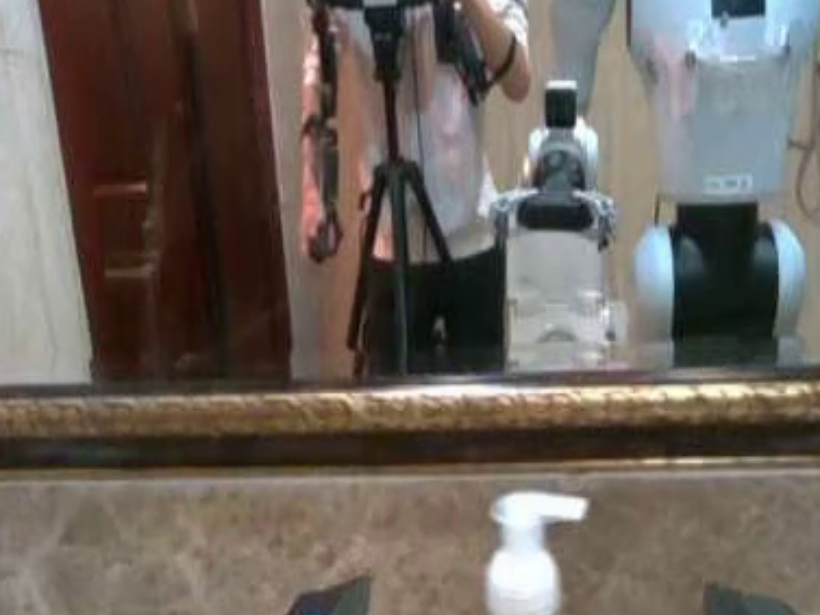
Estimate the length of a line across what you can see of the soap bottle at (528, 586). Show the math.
True size ≈ 4.1 cm
Endpoints: (486, 582), (559, 590)
Size in pixels = √((559 - 486)² + (590 - 582)²) = 73 px
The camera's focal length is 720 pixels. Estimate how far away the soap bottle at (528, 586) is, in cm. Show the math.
Distance from the camera = focal length · true size / size in pixels = 720 · 4.1 / 73 = 40.4 cm
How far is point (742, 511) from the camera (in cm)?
48.9
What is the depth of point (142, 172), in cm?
173.6
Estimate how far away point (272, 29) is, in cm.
175.9
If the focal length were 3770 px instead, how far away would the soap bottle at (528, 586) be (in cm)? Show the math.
Distance from the camera = focal length · true size / size in pixels = 3770 · 4.1 / 73 = 211.7 cm
